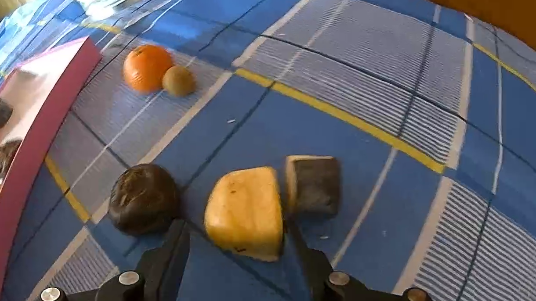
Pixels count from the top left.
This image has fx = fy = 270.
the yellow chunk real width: 3 centimetres
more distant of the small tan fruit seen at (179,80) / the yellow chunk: the small tan fruit
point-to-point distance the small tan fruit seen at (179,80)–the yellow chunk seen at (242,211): 12 centimetres
